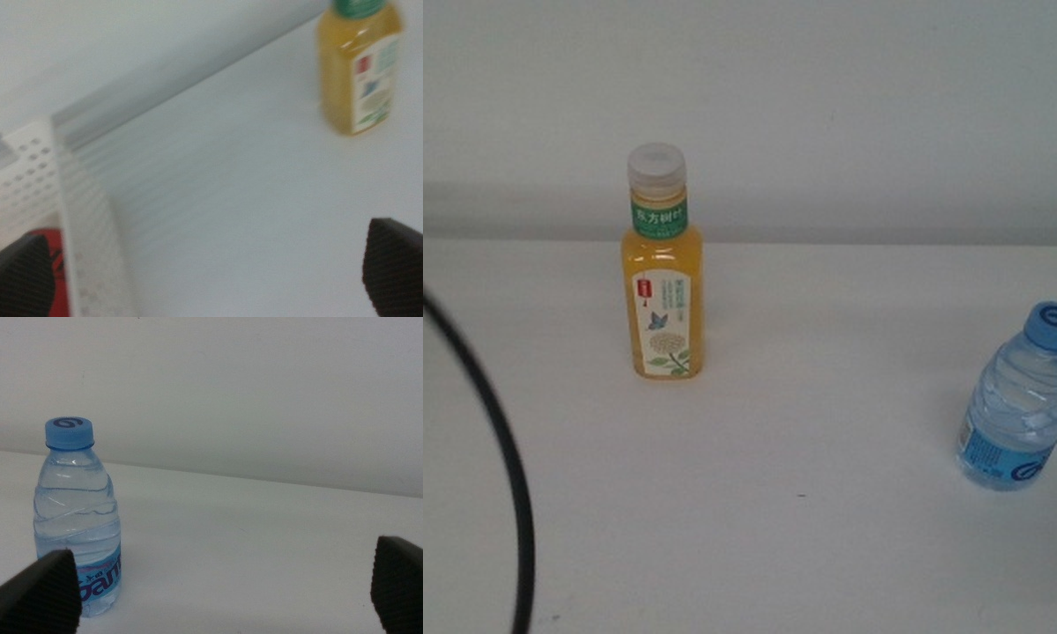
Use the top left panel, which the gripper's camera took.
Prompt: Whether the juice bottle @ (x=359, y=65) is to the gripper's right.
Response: Yes

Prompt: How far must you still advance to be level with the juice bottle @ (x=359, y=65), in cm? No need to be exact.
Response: Still 25 cm.

